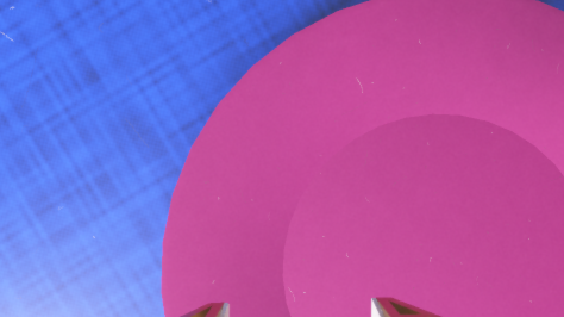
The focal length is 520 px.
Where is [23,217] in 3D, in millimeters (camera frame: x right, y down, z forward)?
(-123, 28, 251)

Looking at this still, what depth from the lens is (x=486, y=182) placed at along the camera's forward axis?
0.787 feet

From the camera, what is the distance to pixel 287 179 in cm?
23.9

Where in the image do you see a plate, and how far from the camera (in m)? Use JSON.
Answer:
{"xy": [433, 186], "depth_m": 0.241}

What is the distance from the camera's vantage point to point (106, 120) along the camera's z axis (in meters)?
0.25

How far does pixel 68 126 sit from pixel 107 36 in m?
0.05

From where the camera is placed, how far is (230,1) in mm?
242

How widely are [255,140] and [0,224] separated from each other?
130 millimetres

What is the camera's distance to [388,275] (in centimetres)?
24.4

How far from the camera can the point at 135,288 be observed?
0.25 meters

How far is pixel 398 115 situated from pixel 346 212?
0.167 ft

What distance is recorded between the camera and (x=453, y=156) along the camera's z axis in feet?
0.79

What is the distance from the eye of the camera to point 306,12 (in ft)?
0.79

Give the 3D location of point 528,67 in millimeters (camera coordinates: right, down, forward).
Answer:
(109, -40, 228)
